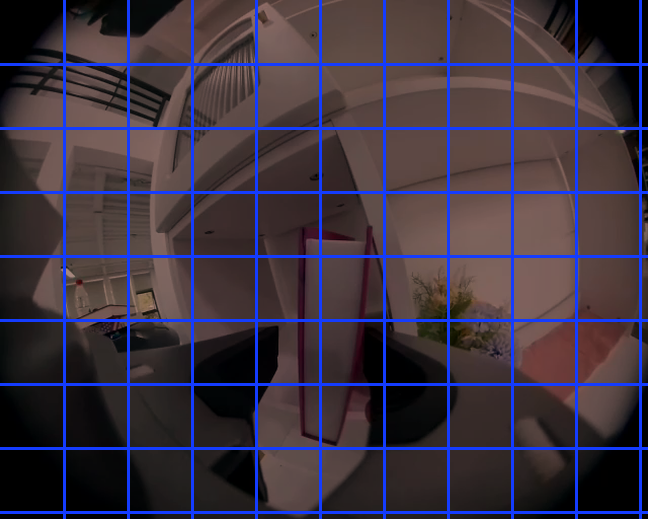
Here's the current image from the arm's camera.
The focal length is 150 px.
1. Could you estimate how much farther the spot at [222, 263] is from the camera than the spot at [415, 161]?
6 cm.
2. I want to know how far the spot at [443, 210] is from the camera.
26 cm.
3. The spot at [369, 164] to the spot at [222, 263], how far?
28 cm.
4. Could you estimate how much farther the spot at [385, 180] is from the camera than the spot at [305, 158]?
12 cm.
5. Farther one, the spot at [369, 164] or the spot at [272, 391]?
The spot at [272, 391].
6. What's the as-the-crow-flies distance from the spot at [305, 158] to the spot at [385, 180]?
18 cm.
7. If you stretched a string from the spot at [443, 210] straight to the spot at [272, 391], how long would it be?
43 cm.
